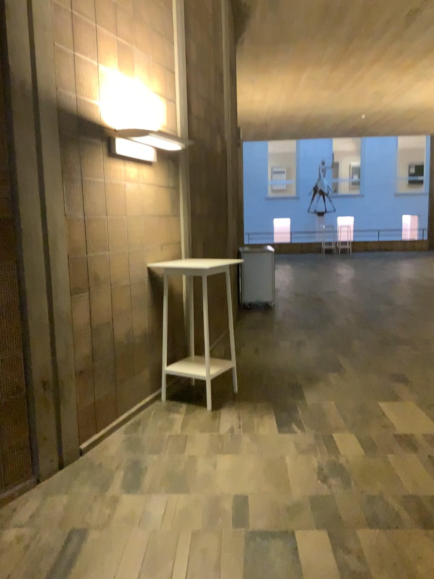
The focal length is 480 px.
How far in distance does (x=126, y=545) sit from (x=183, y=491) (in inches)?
19.7

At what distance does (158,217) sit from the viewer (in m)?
4.11

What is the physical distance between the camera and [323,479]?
2.77 metres

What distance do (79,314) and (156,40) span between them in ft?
8.06

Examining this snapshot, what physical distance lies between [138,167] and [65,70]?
3.10ft

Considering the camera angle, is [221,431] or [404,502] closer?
[404,502]

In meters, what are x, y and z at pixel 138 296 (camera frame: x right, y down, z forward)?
(-0.62, 0.10, 3.81)

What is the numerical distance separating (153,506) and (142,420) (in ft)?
3.74

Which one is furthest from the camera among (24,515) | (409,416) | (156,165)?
(156,165)

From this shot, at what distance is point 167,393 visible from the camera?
4176 mm

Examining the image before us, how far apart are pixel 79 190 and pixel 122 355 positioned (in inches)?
50.0

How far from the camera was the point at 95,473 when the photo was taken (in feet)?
9.54

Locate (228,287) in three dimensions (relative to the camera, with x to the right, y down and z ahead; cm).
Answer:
(11, 4, 435)

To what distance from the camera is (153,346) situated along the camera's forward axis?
408 centimetres

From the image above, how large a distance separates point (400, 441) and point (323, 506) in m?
0.96

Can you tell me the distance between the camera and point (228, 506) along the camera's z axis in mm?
2541

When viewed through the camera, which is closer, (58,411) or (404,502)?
(404,502)

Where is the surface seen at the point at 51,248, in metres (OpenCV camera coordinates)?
(-0.97, -0.20, 2.86)

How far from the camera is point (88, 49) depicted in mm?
3139

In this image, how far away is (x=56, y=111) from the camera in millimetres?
2869

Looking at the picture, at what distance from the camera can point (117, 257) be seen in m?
3.54

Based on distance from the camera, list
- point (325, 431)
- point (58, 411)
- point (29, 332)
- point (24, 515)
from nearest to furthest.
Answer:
point (24, 515), point (29, 332), point (58, 411), point (325, 431)

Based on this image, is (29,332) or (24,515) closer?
(24,515)
